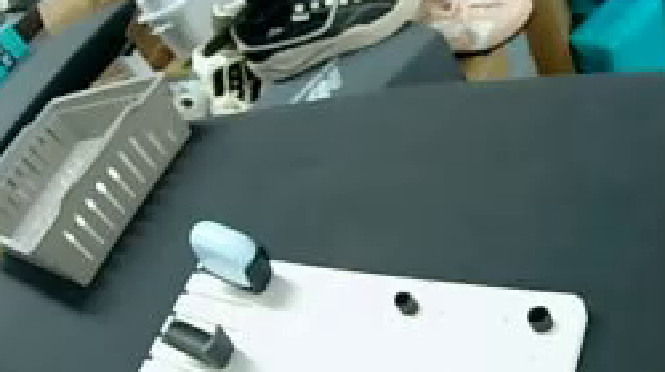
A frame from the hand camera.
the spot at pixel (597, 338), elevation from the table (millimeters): 0
